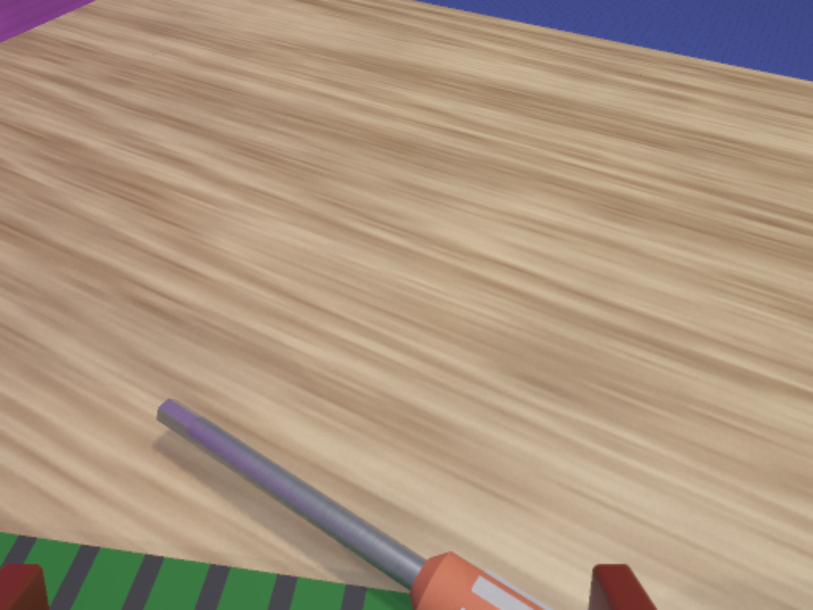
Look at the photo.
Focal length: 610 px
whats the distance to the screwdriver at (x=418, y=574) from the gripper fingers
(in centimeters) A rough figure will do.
3
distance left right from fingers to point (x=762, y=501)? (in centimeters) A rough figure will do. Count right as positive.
9
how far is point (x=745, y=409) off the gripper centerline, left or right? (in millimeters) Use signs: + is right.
99
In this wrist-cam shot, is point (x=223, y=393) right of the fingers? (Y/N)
N
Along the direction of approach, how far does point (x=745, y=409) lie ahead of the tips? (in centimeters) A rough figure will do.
6
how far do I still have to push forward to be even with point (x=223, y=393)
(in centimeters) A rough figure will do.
7
